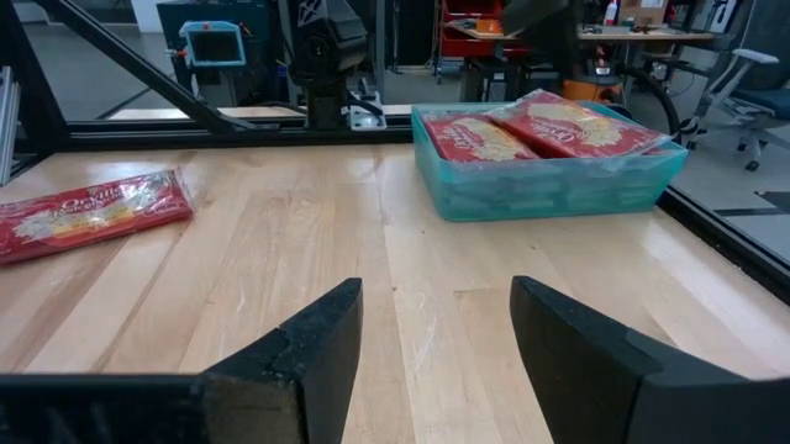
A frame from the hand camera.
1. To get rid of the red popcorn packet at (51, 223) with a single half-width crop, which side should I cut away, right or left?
Left
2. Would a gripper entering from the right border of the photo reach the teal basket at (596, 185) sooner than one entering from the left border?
Yes
